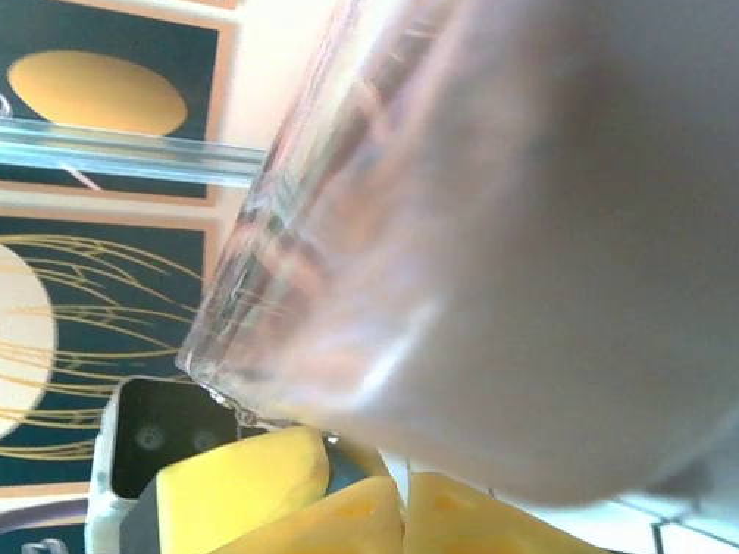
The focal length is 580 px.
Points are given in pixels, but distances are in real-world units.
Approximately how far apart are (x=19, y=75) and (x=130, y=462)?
1.959ft

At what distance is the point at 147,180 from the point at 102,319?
191mm

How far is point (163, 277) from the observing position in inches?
28.89

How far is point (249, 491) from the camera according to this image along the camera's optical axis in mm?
110

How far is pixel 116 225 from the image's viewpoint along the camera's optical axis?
2.408ft

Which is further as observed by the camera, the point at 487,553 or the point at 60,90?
the point at 60,90

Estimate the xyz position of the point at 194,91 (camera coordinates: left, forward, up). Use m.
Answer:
(0.196, 0.663, 0.208)

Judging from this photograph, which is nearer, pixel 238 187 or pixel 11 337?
pixel 11 337

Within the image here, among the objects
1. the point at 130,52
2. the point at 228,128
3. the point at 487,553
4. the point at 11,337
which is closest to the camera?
the point at 487,553

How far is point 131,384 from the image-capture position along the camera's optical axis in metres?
0.191

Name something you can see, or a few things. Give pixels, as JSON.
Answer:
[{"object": "padlock", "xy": [348, 470]}]

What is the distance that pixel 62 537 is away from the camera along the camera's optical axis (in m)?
0.618

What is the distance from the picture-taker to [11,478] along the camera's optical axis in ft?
2.036

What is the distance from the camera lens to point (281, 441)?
116 millimetres

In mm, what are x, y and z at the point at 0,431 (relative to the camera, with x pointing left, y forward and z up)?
(400, 631, -167)

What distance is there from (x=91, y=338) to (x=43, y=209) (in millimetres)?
171

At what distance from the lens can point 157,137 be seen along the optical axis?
748 mm
